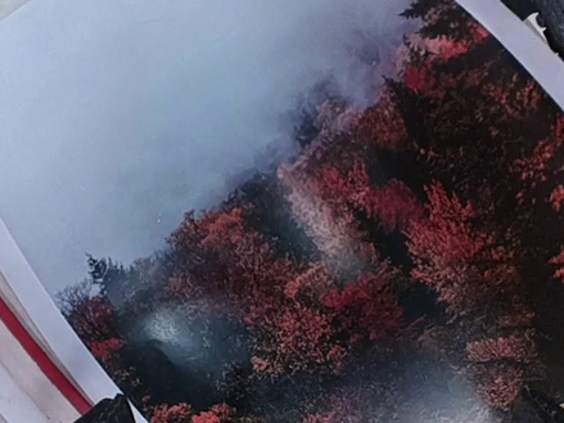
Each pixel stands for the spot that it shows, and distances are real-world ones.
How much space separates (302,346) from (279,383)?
0.022 metres

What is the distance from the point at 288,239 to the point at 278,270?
17 mm

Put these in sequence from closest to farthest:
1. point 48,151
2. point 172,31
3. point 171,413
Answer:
point 171,413 < point 48,151 < point 172,31

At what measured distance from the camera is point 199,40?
0.260 meters

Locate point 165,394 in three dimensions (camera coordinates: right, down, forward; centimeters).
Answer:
(-5.9, 9.0, 20.8)

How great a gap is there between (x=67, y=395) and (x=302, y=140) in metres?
0.181

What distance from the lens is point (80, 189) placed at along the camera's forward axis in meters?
0.232

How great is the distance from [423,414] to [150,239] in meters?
0.168

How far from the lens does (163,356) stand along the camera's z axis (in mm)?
212

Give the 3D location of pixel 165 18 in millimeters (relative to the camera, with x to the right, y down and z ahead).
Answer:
(-75, -120, 263)

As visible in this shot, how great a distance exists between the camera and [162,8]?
26.5 cm

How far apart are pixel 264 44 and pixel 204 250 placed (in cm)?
12.8

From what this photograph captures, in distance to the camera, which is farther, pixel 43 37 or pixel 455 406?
pixel 43 37

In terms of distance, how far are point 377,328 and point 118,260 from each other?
0.137 m

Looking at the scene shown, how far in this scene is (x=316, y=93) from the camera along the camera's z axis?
0.839 feet

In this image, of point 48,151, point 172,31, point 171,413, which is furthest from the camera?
point 172,31

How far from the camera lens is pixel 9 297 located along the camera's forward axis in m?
0.213

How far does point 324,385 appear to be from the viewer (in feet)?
0.704

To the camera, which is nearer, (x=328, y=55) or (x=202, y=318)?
(x=202, y=318)

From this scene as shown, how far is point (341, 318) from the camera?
0.740ft

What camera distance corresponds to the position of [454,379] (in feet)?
0.717

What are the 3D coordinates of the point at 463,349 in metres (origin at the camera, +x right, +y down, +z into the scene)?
(0.096, 0.074, 0.223)
